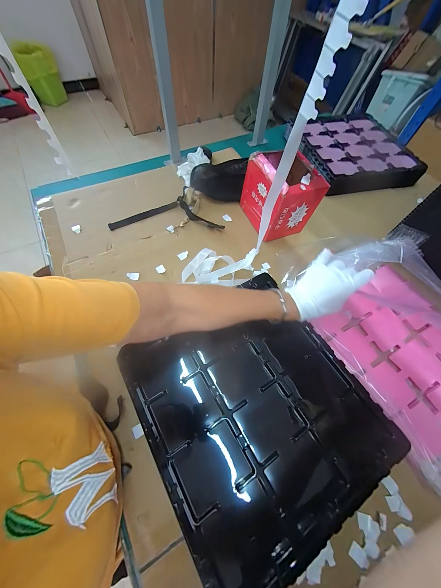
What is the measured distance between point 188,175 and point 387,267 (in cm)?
59.0

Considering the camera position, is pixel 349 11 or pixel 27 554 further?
pixel 349 11

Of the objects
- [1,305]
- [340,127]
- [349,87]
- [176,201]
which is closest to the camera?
[1,305]

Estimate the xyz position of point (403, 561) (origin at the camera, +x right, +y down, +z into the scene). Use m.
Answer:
(0.143, 0.208, 0.161)

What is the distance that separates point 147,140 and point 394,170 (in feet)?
7.248

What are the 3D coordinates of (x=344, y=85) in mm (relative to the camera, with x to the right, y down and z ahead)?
(850, -1431, 1425)

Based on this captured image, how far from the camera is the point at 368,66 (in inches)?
51.43

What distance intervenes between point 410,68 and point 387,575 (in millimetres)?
2150

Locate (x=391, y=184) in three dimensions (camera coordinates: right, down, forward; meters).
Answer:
(0.512, -0.329, 0.622)

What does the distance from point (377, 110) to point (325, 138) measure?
1191mm

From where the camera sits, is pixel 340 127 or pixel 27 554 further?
pixel 340 127

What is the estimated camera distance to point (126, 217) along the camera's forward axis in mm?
556

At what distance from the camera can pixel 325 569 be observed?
0.278 m

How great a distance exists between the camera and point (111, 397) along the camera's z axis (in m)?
0.355

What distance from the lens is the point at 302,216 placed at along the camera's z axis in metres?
0.505

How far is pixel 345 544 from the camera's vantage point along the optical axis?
11.52 inches

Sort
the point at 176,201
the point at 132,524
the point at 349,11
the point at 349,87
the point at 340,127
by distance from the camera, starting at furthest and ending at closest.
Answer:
1. the point at 349,87
2. the point at 340,127
3. the point at 176,201
4. the point at 132,524
5. the point at 349,11

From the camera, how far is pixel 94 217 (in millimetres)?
540

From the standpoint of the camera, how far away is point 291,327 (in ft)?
1.469

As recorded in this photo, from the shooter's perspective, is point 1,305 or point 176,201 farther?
point 176,201

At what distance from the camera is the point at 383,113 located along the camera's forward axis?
135.2 centimetres

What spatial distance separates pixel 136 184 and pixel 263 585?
31.98 inches

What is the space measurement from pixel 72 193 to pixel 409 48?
197.2cm
